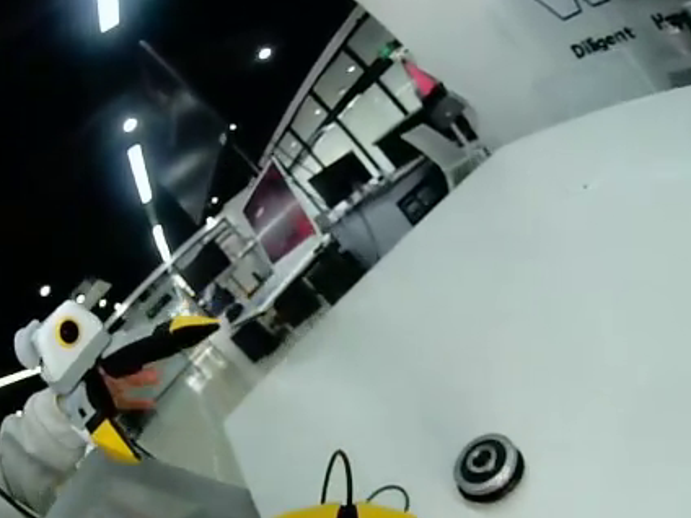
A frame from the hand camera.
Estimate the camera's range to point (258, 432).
Around 43.9 centimetres.

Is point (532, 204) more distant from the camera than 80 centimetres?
No.

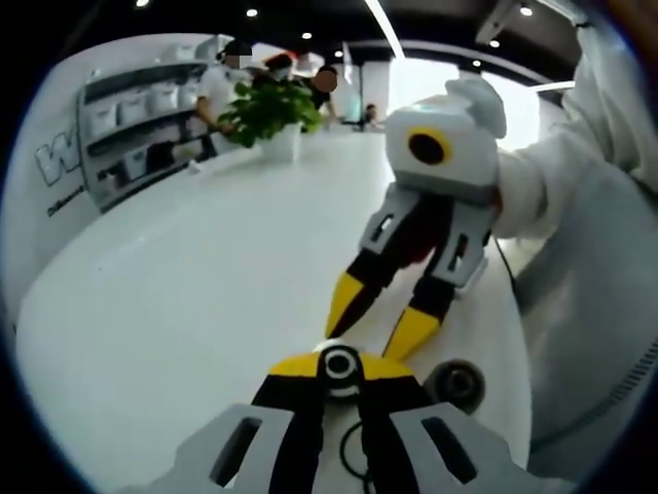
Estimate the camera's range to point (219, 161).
Around 87.3 centimetres.

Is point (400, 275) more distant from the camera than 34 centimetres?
No.

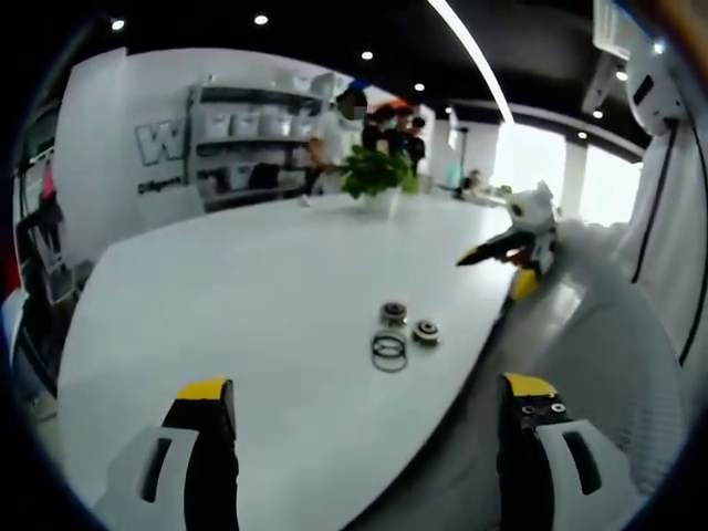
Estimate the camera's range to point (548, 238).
Around 28.0 centimetres.

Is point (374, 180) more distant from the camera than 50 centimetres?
Yes.

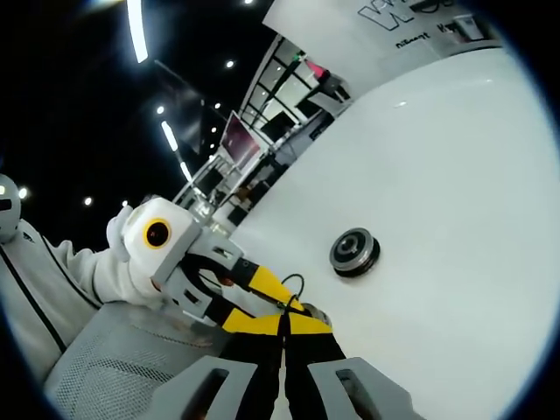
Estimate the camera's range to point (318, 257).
Around 20.0 centimetres.

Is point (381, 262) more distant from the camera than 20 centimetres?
No.

